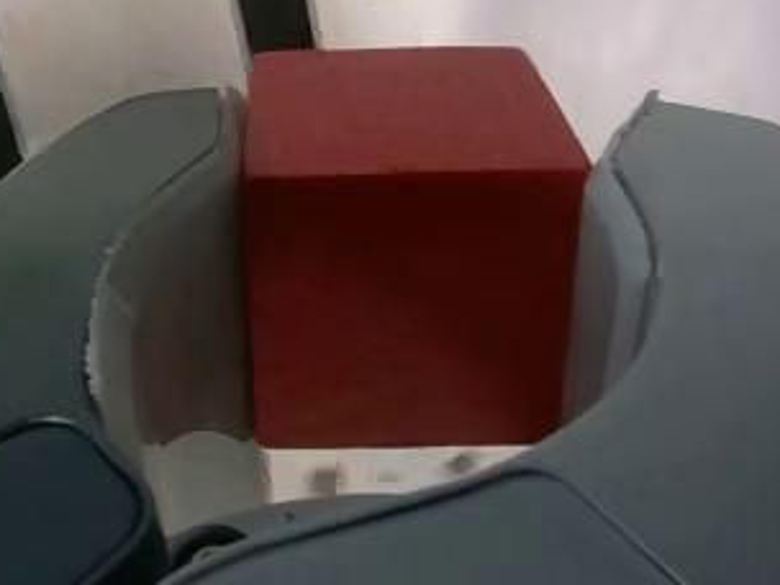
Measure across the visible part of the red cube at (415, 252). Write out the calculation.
Real size ≈ 5.2 cm
Endpoints: (415, 50), (415, 445)
Size in the image = 445 - 50 = 395 px
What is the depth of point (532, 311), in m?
0.111
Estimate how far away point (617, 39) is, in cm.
24.6
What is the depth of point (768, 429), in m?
0.065
